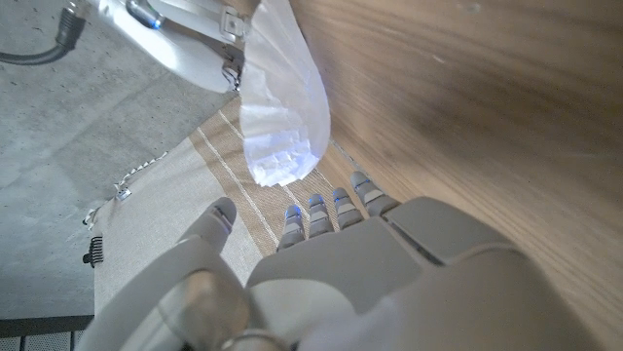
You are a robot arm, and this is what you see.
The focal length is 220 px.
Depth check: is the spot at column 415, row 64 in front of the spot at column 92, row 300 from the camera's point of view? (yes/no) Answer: yes
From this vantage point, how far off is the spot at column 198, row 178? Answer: 31 inches
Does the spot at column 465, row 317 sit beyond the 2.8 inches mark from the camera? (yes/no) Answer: no
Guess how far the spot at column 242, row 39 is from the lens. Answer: 8 inches
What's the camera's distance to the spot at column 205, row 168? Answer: 32 inches
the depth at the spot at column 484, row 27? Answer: 3 inches
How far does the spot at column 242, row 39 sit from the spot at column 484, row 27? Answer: 7 inches
